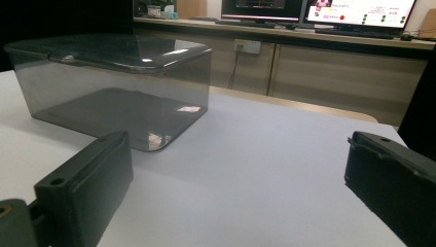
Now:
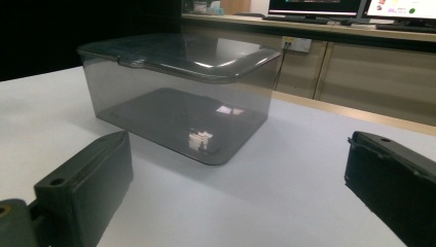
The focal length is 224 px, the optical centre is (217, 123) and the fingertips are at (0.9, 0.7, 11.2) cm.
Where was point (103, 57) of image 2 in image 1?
[32, 53]
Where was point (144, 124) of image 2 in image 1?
[84, 119]
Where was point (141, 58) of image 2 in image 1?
[72, 54]
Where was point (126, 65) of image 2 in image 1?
[58, 61]
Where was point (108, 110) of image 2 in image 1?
[46, 110]
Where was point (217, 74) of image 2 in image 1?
[146, 65]
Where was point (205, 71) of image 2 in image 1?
[134, 63]
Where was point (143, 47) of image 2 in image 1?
[77, 44]
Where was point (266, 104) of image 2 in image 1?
[205, 97]
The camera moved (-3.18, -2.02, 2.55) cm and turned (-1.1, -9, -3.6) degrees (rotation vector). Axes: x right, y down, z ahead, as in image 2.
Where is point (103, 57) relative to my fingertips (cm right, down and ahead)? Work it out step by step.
Match in image 1: (32, 53)
Lens distortion: small
With the camera's turn undone = (32, 53) rotated by (1.1, 9, 3.6) degrees = (88, 46)
Shift in x = 88 - 103 = -15 px
Pixels from centre = 88 - 217 = -129 px
Depth = (focal length * move right - pixels from centre * move ahead) / shift = (224 * (-3.18) - (-129) * 2.55) / (-15) = (-712.32 - (-328.95)) / (-15) = -383.37 / (-15) = 25.6 cm
Right of the camera ≈ -13.2 cm
Down from the camera ≈ -7.6 cm
Offset = (right, down, depth) - fingertips = (-13.2, -7.6, 25.6) - (0.9, 0.7, 11.2) = (-14.1, -8.3, 14.4) cm
Between the fingers? no
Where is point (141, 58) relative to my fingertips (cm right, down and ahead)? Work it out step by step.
Match in image 1: (72, 54)
Lens distortion: small
With the camera's turn undone = (72, 54) rotated by (1.1, 9, 3.6) degrees = (121, 48)
Shift in x = 121 - 141 = -20 px
Pixels from centre = 121 - 217 = -96 px
Depth = (focal length * move right - pixels from centre * move ahead) / shift = (224 * (-3.18) - (-96) * 2.55) / (-20) = (-712.32 - (-244.8)) / (-20) = -467.52 / (-20) = 23.4 cm
Right of the camera = (x - centre x) * depth / focal length = (141 - 217) * 23.4 / 224 = -7.9 cm
Down from the camera = (y - centre y) * depth / focal length = (58 - 123) * 23.4 / 224 = -6.8 cm
Offset = (right, down, depth) - fingertips = (-7.9, -6.8, 23.4) - (0.9, 0.7, 11.2) = (-8.8, -7.5, 12.2) cm
Between the fingers? no
